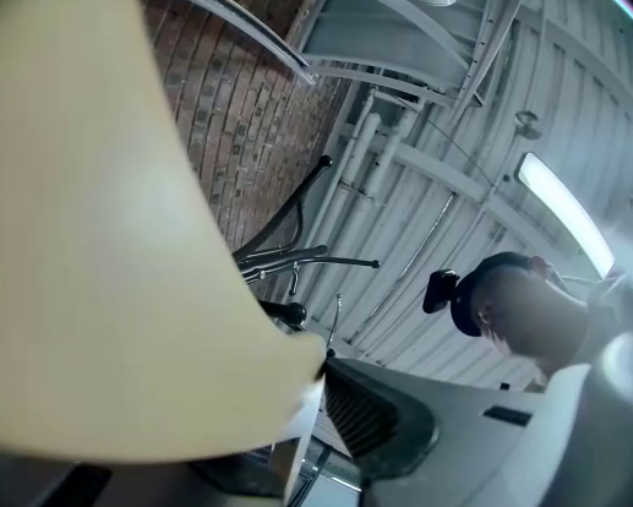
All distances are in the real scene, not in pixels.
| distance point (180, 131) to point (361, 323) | 209 centimetres. |
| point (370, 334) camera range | 191 centimetres. |
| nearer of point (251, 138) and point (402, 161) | Point (251, 138). |
